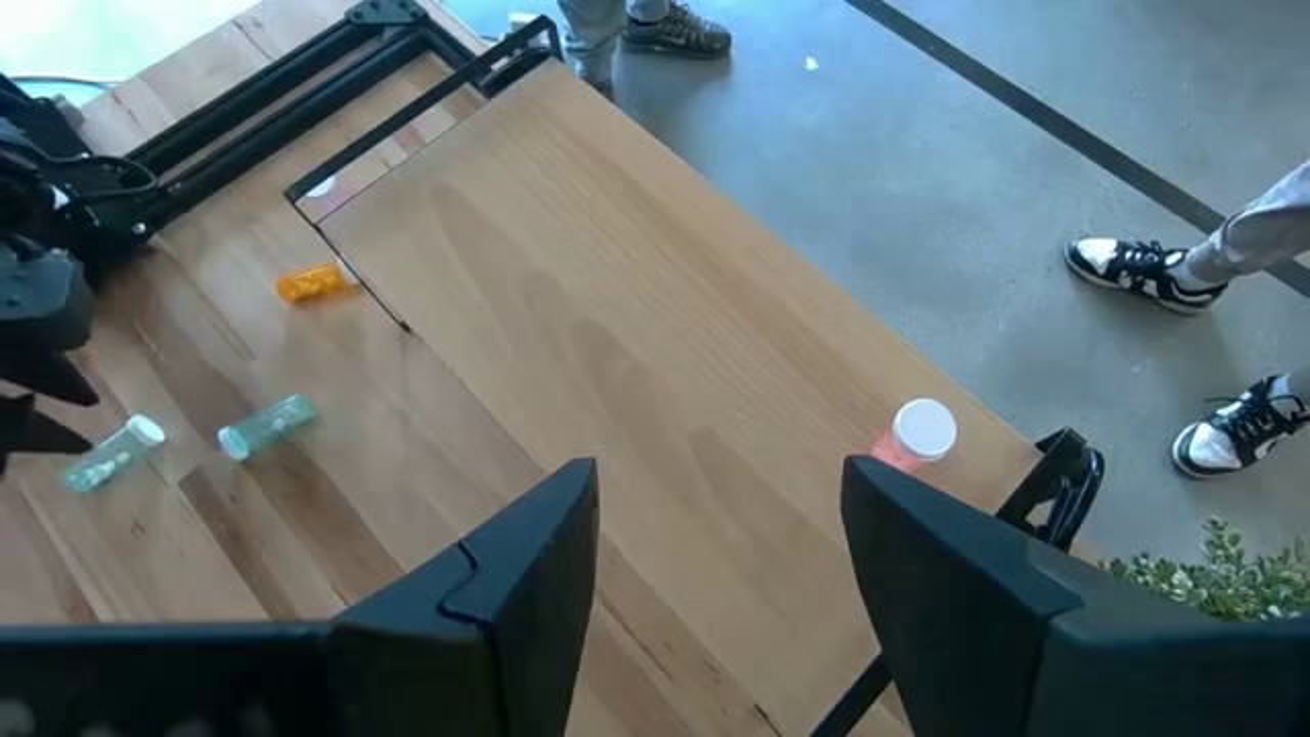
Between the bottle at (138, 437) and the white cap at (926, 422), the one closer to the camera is the white cap.
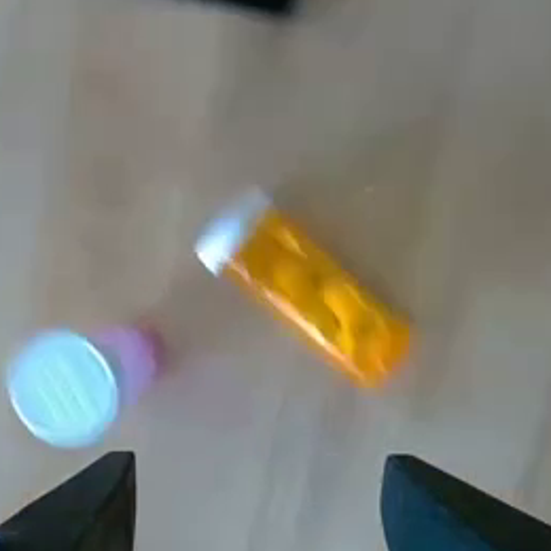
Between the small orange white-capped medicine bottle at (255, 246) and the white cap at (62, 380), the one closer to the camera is the white cap.
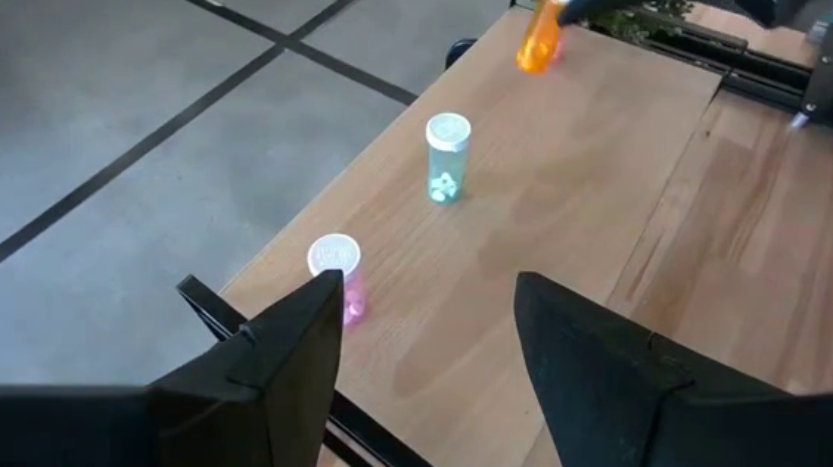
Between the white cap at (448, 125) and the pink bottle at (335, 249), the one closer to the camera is the pink bottle.
